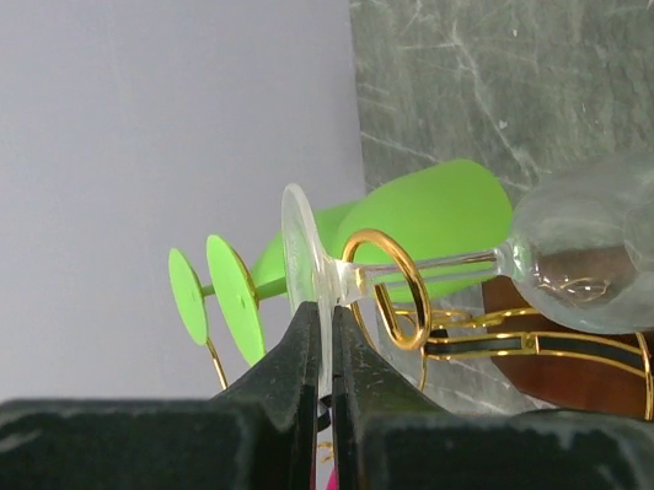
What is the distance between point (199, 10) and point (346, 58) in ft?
0.631

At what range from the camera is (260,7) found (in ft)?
1.903

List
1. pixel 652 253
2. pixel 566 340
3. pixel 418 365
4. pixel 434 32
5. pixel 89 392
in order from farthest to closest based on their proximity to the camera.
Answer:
pixel 418 365
pixel 89 392
pixel 434 32
pixel 566 340
pixel 652 253

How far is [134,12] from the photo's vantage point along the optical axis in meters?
0.519

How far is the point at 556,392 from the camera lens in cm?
38.1

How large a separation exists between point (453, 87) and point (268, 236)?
28.4cm

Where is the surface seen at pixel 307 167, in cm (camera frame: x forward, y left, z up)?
(63.5, 2.5, 10.1)

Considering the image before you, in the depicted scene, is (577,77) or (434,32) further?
(434,32)

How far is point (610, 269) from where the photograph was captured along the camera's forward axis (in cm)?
17.2

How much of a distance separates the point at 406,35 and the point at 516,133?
0.193m

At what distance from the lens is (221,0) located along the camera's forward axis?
55.9 centimetres

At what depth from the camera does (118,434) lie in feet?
0.109

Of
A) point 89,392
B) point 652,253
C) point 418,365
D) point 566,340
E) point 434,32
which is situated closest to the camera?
point 652,253

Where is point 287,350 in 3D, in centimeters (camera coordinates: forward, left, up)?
(10.7, 0.9, -2.3)

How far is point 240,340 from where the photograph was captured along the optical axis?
27.7cm

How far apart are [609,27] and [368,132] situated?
0.336m

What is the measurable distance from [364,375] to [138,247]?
1.671 feet

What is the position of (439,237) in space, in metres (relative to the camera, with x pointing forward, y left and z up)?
(0.289, -0.068, 0.004)

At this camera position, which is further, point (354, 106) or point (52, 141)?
point (354, 106)

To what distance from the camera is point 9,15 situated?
46.8cm

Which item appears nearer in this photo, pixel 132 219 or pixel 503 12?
pixel 503 12

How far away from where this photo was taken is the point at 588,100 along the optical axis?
1.177 ft

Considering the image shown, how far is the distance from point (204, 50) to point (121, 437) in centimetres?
59.0
